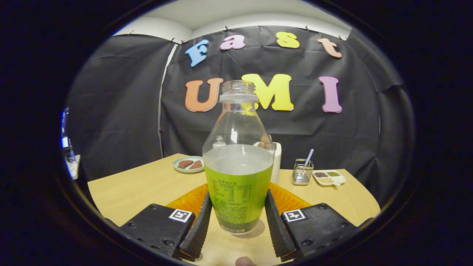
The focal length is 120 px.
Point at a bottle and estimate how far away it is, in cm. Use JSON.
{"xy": [238, 161], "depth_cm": 9.1}
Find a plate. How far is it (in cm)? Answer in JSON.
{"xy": [194, 158], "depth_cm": 66.3}
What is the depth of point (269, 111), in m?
0.660
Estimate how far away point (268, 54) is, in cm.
60.2
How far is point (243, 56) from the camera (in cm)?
65.4
